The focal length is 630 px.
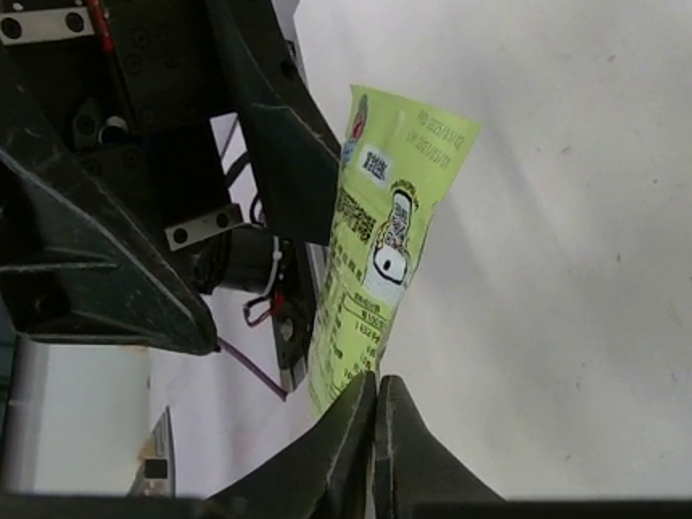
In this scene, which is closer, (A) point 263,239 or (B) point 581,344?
(B) point 581,344

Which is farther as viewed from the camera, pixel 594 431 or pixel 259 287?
pixel 259 287

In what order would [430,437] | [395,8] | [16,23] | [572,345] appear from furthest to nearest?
[395,8] → [572,345] → [16,23] → [430,437]

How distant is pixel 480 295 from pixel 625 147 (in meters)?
0.110

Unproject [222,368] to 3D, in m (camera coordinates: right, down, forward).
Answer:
(-0.141, 0.126, 0.733)

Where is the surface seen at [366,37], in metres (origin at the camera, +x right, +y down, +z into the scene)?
(0.018, -0.181, 0.535)

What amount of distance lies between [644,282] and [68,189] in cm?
20.8

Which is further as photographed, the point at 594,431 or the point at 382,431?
the point at 594,431

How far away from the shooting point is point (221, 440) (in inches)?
27.37

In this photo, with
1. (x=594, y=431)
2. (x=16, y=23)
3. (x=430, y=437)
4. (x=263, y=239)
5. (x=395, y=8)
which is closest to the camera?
(x=430, y=437)

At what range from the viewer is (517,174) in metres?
0.330

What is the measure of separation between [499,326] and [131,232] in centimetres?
20.2

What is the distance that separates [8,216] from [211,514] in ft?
0.643

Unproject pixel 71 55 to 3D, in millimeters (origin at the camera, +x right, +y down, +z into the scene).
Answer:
(-93, -69, 230)

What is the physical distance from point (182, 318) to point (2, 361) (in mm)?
2408

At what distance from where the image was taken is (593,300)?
0.267 metres

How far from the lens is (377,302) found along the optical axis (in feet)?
0.471

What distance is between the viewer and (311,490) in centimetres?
7.8

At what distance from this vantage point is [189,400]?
33.28 inches

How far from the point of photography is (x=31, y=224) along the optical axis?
20.7cm

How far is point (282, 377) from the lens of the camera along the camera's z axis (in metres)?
0.565

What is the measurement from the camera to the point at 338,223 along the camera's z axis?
0.153m

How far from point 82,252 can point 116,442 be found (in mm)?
1571
